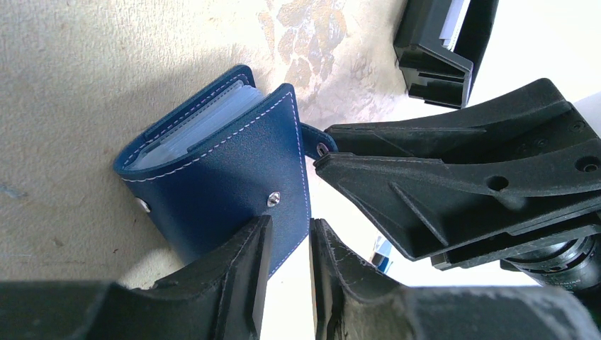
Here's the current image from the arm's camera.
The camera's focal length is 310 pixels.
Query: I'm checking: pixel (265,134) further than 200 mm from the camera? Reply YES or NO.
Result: NO
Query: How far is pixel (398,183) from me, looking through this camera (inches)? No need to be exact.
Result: 6 in
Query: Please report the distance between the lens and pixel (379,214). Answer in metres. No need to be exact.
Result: 0.17 m
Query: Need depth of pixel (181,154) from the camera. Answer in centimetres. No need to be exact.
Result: 11 cm
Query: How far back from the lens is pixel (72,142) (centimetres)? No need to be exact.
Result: 9 cm
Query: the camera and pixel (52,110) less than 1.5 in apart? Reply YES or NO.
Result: NO
